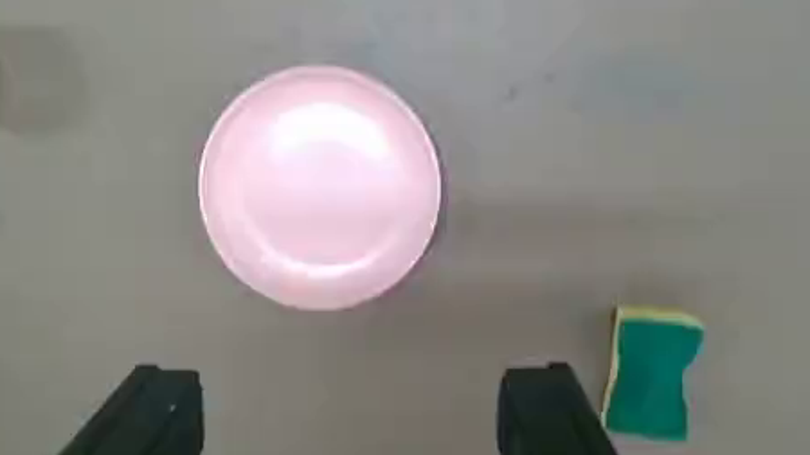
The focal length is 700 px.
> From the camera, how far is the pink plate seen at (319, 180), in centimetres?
The camera is 58.9 cm from the pink plate seen at (319, 180).
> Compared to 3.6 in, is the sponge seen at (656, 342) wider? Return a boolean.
false
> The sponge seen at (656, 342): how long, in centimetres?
My estimate is 10.2 cm.
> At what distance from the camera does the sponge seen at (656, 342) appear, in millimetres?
It's roughly 557 mm from the lens.
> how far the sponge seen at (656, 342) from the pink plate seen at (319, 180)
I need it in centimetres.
It's about 30.4 cm.
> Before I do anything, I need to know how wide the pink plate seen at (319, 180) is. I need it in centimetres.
Close to 19.9 cm.
